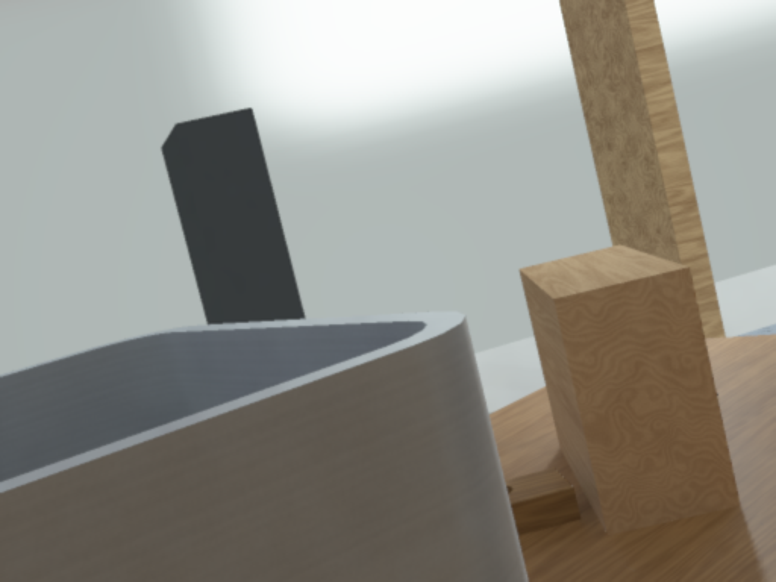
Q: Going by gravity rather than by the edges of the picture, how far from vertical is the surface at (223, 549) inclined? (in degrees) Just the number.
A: 0
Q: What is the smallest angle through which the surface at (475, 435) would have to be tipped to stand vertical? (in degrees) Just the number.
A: 0
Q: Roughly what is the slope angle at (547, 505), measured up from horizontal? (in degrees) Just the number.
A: 90
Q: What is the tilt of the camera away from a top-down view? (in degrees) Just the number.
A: 84
